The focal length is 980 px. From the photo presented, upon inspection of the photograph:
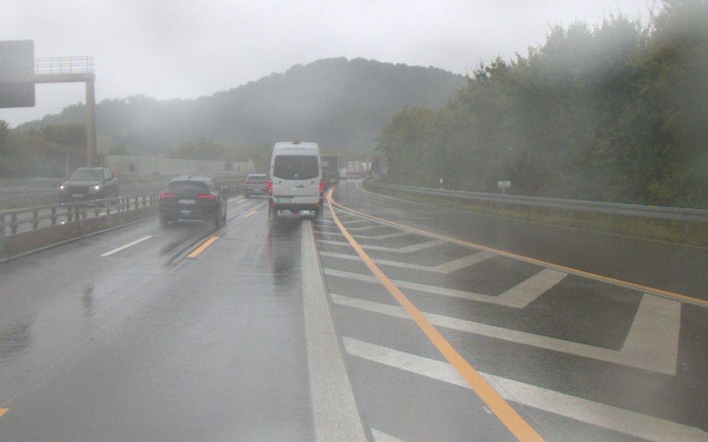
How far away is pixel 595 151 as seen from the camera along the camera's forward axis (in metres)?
36.7

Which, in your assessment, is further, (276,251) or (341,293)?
(276,251)

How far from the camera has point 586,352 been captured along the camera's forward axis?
897 cm

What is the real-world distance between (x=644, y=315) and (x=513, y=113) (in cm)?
3768

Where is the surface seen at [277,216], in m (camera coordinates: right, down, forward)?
(-2.65, -0.16, 33.70)

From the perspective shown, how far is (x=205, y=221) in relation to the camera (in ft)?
91.6

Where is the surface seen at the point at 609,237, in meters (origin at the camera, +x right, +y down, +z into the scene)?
(7.83, 0.48, 30.43)

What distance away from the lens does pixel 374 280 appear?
49.3 ft

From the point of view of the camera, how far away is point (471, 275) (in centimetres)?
4179

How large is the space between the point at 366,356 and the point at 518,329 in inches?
92.5

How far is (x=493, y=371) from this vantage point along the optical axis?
307 inches

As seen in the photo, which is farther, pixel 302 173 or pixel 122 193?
pixel 302 173

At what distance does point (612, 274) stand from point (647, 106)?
21560mm

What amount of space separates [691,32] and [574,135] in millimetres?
13319

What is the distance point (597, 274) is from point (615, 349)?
23.7ft

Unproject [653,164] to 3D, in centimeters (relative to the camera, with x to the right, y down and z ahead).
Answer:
(1050, -192, 3475)

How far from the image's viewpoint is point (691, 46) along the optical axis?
31.0m

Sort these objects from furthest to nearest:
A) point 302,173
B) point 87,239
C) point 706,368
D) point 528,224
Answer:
point 528,224, point 302,173, point 87,239, point 706,368

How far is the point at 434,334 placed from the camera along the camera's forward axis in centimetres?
966

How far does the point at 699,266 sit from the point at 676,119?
8111 mm

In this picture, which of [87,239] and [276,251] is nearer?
[87,239]

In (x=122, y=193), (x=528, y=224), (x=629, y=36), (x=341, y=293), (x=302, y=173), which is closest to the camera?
(x=341, y=293)

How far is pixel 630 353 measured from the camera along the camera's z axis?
885 cm
